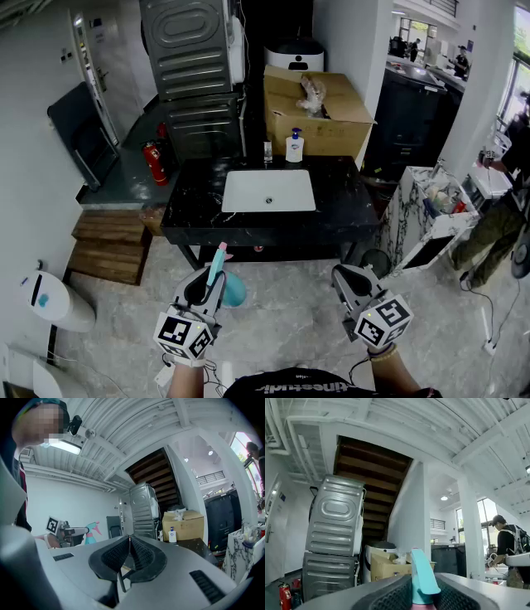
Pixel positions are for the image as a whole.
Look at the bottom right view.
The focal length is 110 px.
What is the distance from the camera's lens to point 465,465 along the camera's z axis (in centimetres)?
200.3

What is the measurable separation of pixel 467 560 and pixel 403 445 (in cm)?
210.2

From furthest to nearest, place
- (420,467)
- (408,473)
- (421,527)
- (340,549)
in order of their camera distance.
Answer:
(408,473) → (420,467) → (421,527) → (340,549)

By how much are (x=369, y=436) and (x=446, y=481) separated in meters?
2.327

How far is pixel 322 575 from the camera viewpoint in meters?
0.819

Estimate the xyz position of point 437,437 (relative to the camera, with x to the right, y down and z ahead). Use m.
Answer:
(0.604, -1.126, 1.611)

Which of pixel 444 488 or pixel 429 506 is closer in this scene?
pixel 429 506

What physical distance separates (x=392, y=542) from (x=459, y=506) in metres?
3.308

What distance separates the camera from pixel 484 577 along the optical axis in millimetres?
1122

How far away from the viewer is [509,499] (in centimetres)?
272.7

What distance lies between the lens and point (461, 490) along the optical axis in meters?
1.912

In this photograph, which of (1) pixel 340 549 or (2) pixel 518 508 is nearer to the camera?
(1) pixel 340 549

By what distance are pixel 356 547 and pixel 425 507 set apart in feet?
3.340

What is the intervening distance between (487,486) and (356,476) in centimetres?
321.3

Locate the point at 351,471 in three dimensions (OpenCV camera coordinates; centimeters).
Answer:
(-84.2, -61.6, 199.2)

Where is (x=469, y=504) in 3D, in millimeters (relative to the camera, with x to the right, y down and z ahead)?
(1268, -38, 1666)

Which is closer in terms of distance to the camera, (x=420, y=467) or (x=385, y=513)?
(x=420, y=467)

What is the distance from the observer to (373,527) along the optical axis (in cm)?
272.5

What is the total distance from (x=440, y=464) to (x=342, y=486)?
1554mm

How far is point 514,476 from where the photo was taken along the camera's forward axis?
179.6cm

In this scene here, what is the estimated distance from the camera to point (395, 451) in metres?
1.677

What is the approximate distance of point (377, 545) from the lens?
174.7 centimetres

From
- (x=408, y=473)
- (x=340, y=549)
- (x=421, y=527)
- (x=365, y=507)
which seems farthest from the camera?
(x=365, y=507)
